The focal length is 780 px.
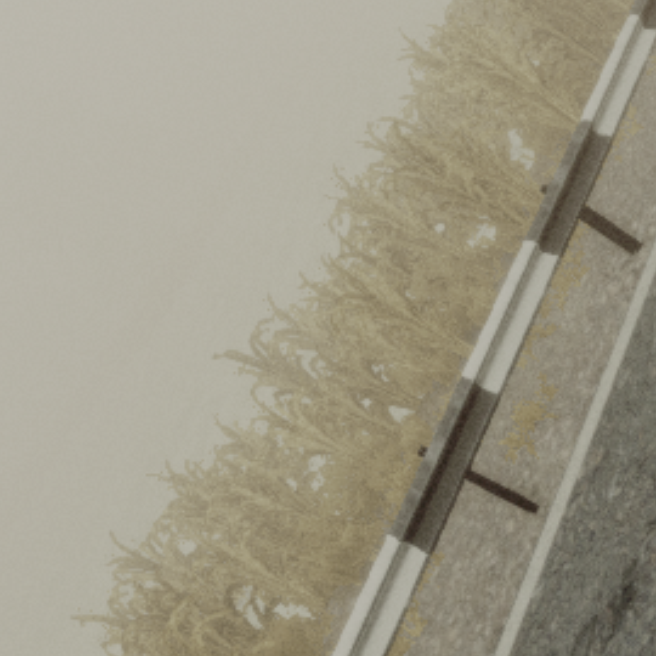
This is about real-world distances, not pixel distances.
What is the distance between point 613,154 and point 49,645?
24.3 meters

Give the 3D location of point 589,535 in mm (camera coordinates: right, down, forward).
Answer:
(1482, 1150, 4446)

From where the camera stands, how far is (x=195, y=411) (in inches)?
1004

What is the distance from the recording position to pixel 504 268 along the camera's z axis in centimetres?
781

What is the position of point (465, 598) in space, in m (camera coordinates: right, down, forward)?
(0.99, 1.82, 5.71)

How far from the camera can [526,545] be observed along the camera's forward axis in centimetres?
524

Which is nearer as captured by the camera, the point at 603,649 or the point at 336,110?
the point at 603,649

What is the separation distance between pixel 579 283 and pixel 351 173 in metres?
17.6

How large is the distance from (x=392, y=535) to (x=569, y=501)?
3.52 ft

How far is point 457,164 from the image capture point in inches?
276

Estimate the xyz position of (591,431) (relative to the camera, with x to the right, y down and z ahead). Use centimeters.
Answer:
(168, 65, 489)

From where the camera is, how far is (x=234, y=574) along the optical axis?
27.6ft

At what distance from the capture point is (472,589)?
18.6 feet

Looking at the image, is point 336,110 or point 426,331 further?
point 336,110

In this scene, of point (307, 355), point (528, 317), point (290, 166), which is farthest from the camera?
point (290, 166)

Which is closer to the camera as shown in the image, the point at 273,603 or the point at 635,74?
the point at 635,74

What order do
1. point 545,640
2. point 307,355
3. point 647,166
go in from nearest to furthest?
point 545,640
point 647,166
point 307,355

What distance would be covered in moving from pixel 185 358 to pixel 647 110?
2945 centimetres
